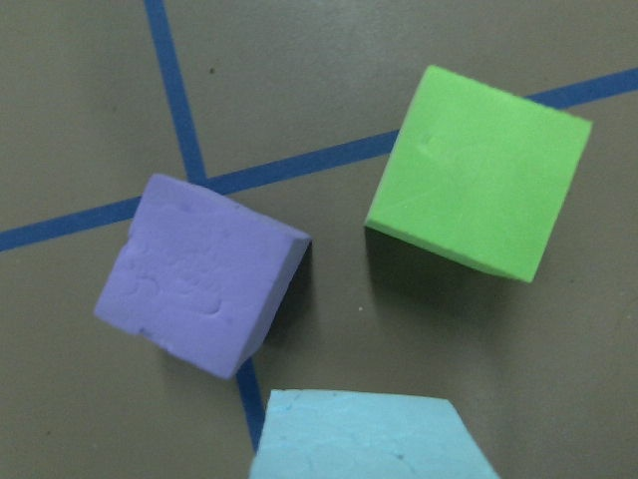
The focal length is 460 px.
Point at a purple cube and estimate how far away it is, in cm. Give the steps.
Pixel: (204, 268)
Edge pixels: (165, 349), (233, 202)
Size in the image = sqrt((233 - 165)**2 + (349 - 202)**2) = 162 px
Actual size ~ 6.0 cm
Distance = focal length * actual size / size in the image = 460 * 6.0 / 162 = 17.0 cm
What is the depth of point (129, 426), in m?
0.231
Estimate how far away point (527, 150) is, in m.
0.156
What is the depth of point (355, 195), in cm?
22.1
